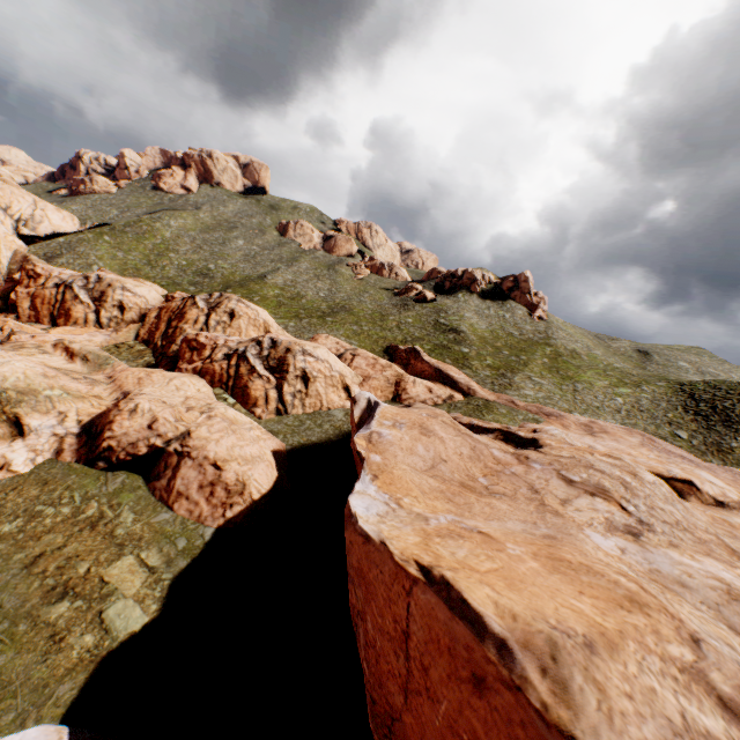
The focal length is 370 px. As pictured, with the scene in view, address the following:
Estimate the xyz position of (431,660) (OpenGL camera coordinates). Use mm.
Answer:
(1472, -6920, -8805)

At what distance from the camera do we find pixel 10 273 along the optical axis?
59406 millimetres

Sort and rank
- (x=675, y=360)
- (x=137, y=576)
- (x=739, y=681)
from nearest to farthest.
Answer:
(x=739, y=681) → (x=137, y=576) → (x=675, y=360)

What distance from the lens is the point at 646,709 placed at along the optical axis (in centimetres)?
732

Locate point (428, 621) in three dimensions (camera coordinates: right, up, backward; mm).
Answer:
(1452, -6255, -9203)

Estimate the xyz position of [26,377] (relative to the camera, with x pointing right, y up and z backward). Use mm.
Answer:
(-24956, -545, -26844)

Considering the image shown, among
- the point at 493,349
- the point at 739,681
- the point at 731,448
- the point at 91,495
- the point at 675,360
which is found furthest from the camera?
the point at 675,360

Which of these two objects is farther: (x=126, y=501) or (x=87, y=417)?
(x=87, y=417)

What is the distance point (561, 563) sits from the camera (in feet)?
38.8

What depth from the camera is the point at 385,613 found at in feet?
34.9

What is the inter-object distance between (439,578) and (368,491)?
19.6ft

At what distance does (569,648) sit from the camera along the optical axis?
25.7 feet

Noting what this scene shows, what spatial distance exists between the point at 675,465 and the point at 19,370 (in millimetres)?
50397

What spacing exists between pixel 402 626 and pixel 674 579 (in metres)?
11.2

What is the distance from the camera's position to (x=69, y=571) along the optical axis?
59.9 ft

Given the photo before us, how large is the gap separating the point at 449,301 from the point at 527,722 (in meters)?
73.9

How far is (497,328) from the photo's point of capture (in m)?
66.8

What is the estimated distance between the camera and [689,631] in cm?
979

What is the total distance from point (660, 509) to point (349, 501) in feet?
53.7

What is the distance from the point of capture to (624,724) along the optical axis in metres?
6.80

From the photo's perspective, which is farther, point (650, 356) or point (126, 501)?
point (650, 356)

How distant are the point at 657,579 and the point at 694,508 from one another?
1281 centimetres

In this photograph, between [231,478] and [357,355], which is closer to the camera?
[231,478]
